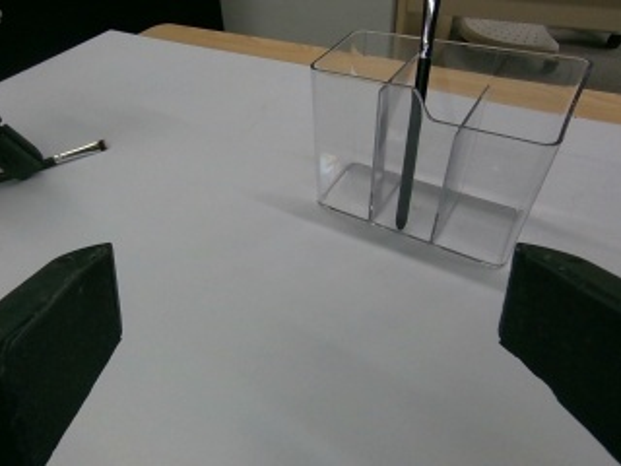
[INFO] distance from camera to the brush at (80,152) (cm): 36.7
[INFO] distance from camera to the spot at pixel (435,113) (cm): 27.5
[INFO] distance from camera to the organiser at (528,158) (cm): 20.3
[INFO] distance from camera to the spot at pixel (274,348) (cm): 22.3
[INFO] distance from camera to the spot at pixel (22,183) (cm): 34.1
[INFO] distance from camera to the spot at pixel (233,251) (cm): 27.5
